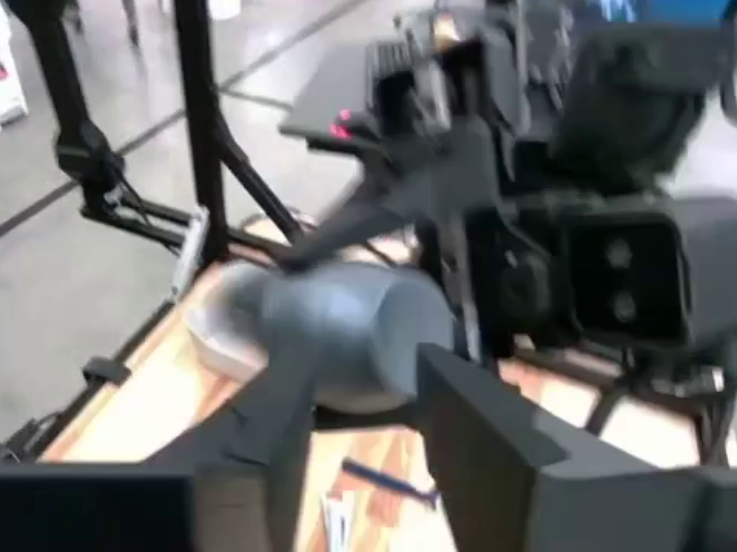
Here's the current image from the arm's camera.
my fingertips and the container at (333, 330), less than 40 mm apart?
Yep.
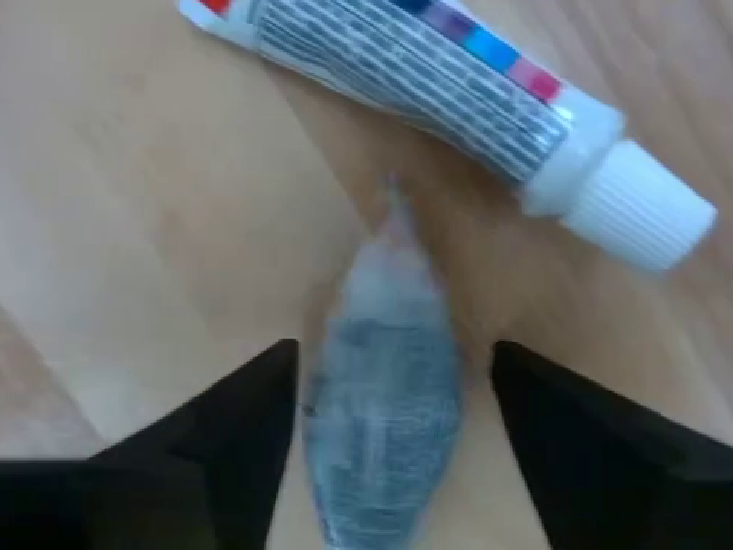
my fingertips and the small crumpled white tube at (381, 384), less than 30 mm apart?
Yep.
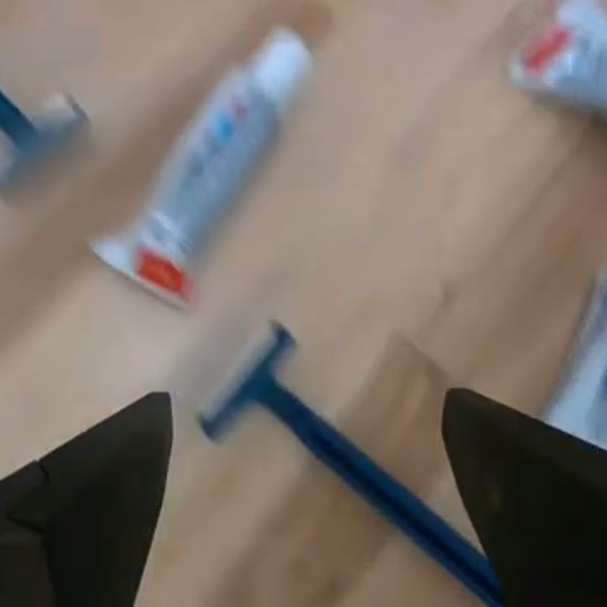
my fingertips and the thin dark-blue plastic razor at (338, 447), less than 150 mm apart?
Yep.
